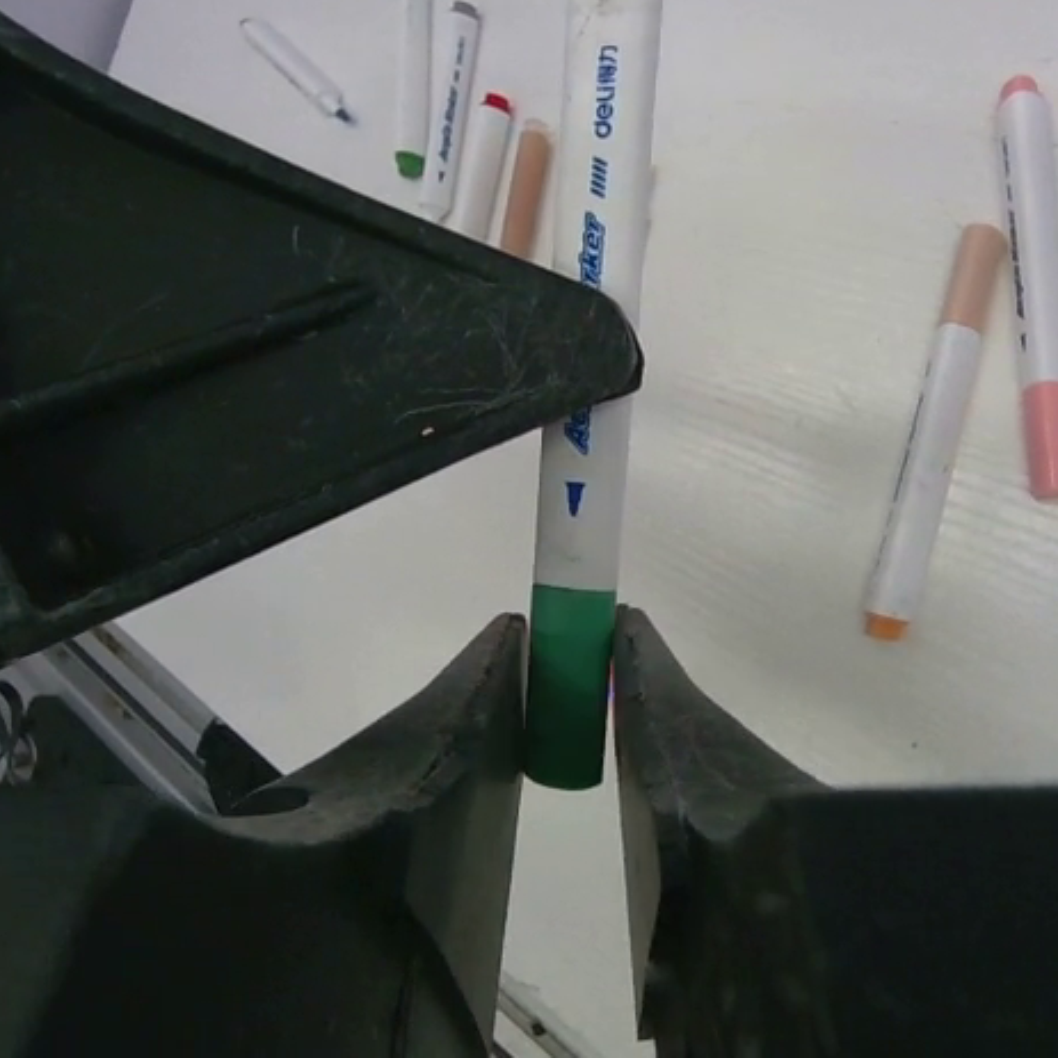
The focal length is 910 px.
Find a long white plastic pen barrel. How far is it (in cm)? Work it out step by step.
Pixel: (919, 503)
Opposite edges: (883, 637), (989, 228)
Size in the image = √((989 − 883)² + (637 − 228)²) = 423 px
Actual size ≈ 12.1 cm
Distance = focal length × actual size / size in the image = 910 × 12.1 / 423 = 26.0 cm
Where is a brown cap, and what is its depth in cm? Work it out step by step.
Pixel: (986, 245)
Opposite edges: (959, 323), (989, 225)
Size in the image = √((989 − 959)² + (323 − 225)²) = 102 px
Actual size ≈ 2.9 cm
Distance = focal length × actual size / size in the image = 910 × 2.9 / 102 = 25.9 cm
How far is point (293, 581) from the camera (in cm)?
40.1
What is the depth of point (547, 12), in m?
0.37
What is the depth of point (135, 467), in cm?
10.5
